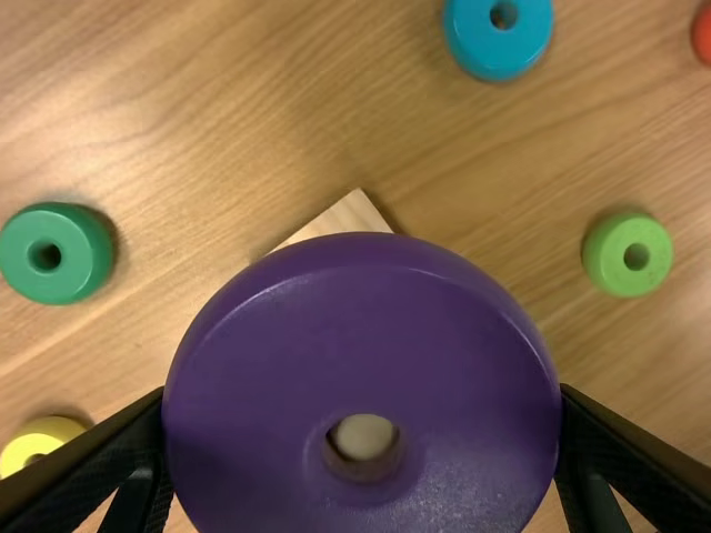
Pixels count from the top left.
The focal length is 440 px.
Find the distance between pixel [533, 54] and the camera.
a. 18 in
b. 10 in
b. 10 in
Pixel [271, 194] and pixel [513, 371]: which is further from the camera?
a. pixel [271, 194]
b. pixel [513, 371]
a. pixel [271, 194]
When you look at this photo, can you tell me which of the two, pixel [49, 168] or pixel [169, 406], is positioned farther away from the camera that took it?
a. pixel [49, 168]
b. pixel [169, 406]
a. pixel [49, 168]
What's the distance from my viewpoint to pixel [651, 172]?
a. 3 in
b. 2 in
c. 6 in
d. 11 in
d. 11 in
How far from the camera would you say pixel [460, 480] is?
a. 6 in
b. 3 in
c. 2 in
d. 4 in
b. 3 in
Could you work out the distance between pixel [651, 172] and pixel [271, 194]?
a. 15 in
b. 10 in
c. 25 in
d. 39 in
b. 10 in
Judging from the image, how far is pixel [513, 371] from pixel [533, 54]?
a. 6 in
b. 9 in
c. 13 in
d. 20 in
b. 9 in
